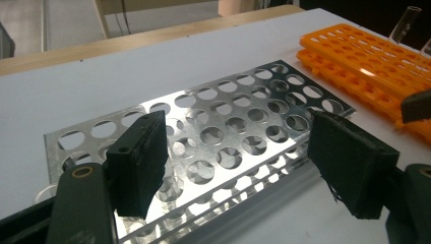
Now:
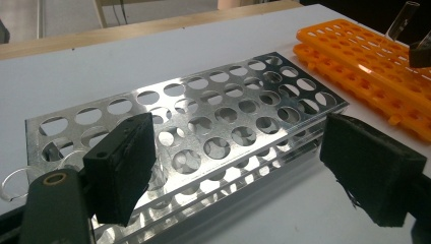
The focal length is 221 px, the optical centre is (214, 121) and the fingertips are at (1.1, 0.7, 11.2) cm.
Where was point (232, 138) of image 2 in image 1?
[243, 148]
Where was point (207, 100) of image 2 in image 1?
[217, 110]
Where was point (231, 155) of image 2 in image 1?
[242, 164]
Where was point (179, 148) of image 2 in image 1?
[193, 159]
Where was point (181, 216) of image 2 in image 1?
[194, 225]
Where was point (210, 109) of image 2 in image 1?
[221, 119]
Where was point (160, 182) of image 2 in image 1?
[173, 192]
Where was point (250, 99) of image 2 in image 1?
[259, 108]
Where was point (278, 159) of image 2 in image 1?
[286, 166]
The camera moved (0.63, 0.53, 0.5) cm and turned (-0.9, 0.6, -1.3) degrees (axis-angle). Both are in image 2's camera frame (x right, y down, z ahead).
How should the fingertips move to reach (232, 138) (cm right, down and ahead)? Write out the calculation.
Same point in image 1: (243, 148)
Lens distortion: small
Corrected for the turn = (243, 148) rotated by (0.9, -0.6, 1.3) degrees = (240, 145)
Disparity in x = 240 − 232 = 8 px, too small to triangulate
Depth ≈ 15.7 cm
Right of the camera = (x − centre x) × depth ÷ focal length = (232 − 214) × 15.7 ÷ 221 = 1.3 cm
Down from the camera = (y − centre y) × depth ÷ focal length = (138 − 121) × 15.7 ÷ 221 = 1.2 cm
From the fingertips = (right, down, depth) − fingertips = (1.3, 1.2, 15.7) − (1.1, 0.7, 11.2) = (0.2, 0.5, 4.5) cm
Would closing now pinch that exact spot? no
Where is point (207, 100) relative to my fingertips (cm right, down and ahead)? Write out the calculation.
Same point in image 1: (217, 110)
Lens distortion: small
Corrected for the turn = (217, 110) rotated by (0.9, -0.6, 1.3) degrees = (215, 107)
Disparity in x = 215 − 207 = 8 px, too small to triangulate
Depth ≈ 18.4 cm
Right of the camera = (x − centre x) × depth ÷ focal length = (207 − 214) × 18.4 ÷ 221 = -0.6 cm
Down from the camera = (y − centre y) × depth ÷ focal length = (100 − 121) × 18.4 ÷ 221 = -1.7 cm
From the fingertips = (right, down, depth) − fingertips = (-0.6, -1.7, 18.4) − (1.1, 0.7, 11.2) = (-1.7, -2.4, 7.2) cm
Would closing now pinch that exact spot? no
